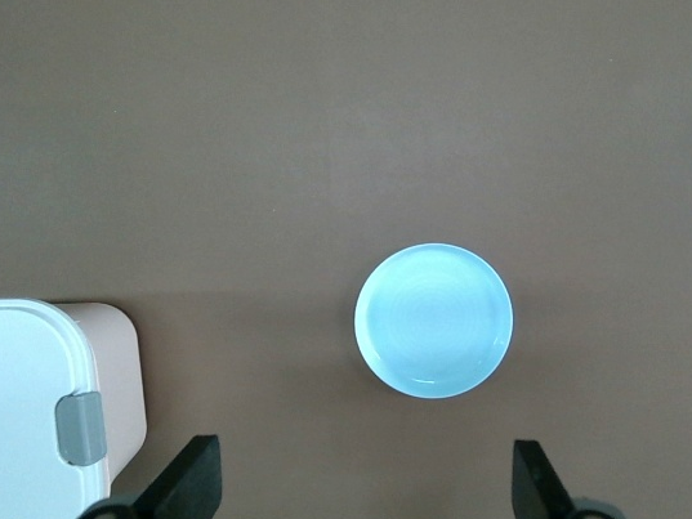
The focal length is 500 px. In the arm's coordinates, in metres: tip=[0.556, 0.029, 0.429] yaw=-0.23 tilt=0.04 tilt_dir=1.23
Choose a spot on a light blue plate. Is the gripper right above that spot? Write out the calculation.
Light blue plate: pixel (433, 320)
Going straight down, the gripper lands at: (390, 292)
Gap right in the image ≈ 0.051 m
Gap up in the image ≈ -0.035 m
Image right, in the arm's axes = (cos(yaw), sin(yaw)) = (cos(-0.23), sin(-0.23)) = (0.974, -0.228)
Image up, in the arm's axes = (-sin(yaw), cos(yaw)) = (0.228, 0.974)
Move = gap right × image right + gap up × image up = 0.051 × (0.974, -0.228) + (-0.035) × (0.228, 0.974) = (0.042, -0.046) m
Goal = tip + move = (0.556, 0.029) + (0.042, -0.046) = (0.598, -0.017) m
Length of the move = √(0.042² + (-0.046)²) = 0.062 m
Lined up (within 0.02 m)? 0.062 ≥ 0.02, so no
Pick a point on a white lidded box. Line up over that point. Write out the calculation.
White lidded box: pixel (28, 396)
Going straight down, the gripper lands at: (390, 292)
Gap right in the image ≈ -0.317 m
Gap up in the image ≈ -0.067 m
Image right, in the arm's axes = (cos(yaw), sin(yaw)) = (cos(-0.23), sin(-0.23)) = (0.974, -0.228)
Image up, in the arm's axes = (-sin(yaw), cos(yaw)) = (0.228, 0.974)
Move = gap right × image right + gap up × image up = -0.317 × (0.974, -0.228) + (-0.067) × (0.228, 0.974) = (-0.324, 0.007) m
Goal = tip + move = (0.556, 0.029) + (-0.324, 0.007) = (0.232, 0.036) m
Length of the move = √((-0.324)² + 0.007²) = 0.324 m
Lined up already (within 0.02 m)? 0.324 ≥ 0.02, so no
